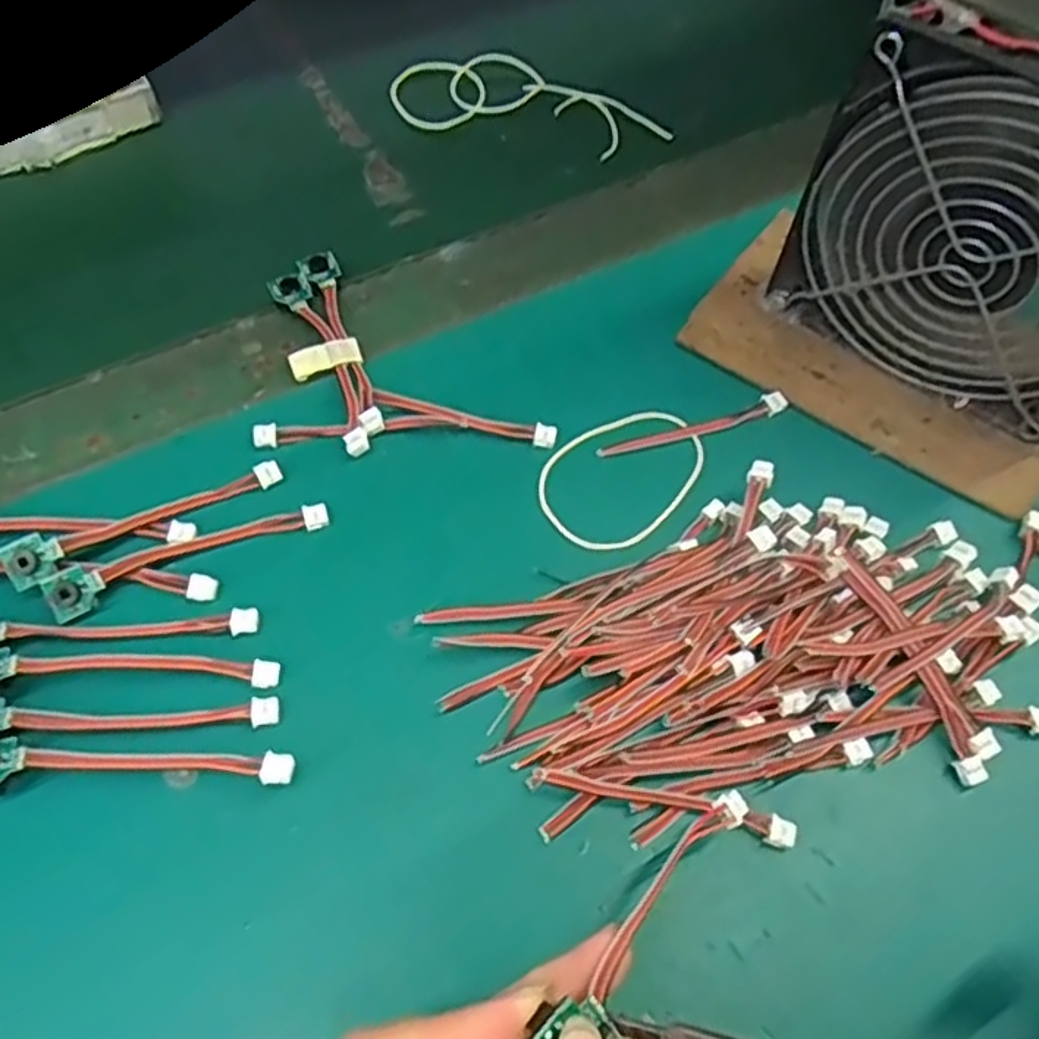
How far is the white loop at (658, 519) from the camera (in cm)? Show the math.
Opposite edges: (561, 537), (681, 417)
Actual span ≈ 6.1 cm
Apparent span = sqrt((681 - 561)^2 + (537 - 417)^2) = 170 px
Focal length ≈ 890 px
Depth = focal length * actual span / apparent span = 890 * 6.1 / 170 = 31.9 cm
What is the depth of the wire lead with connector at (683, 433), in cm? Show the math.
Opposite edges: (600, 458), (786, 399)
Actual span ≈ 7.3 cm
Apparent span = sqrt((786 - 600)^2 + (458 - 399)^2) = 195 px
Depth = focal length * actual span / apparent span = 890 * 7.3 / 195 = 33.3 cm
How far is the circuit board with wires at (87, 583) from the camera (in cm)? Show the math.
Opposite edges: (48, 607), (325, 504)
Actual span ≈ 9.7 cm
Apparent span = sqrt((325 - 48)^2 + (607 - 504)^2) = 296 px
Depth = focal length * actual span / apparent span = 890 * 9.7 / 296 = 29.2 cm
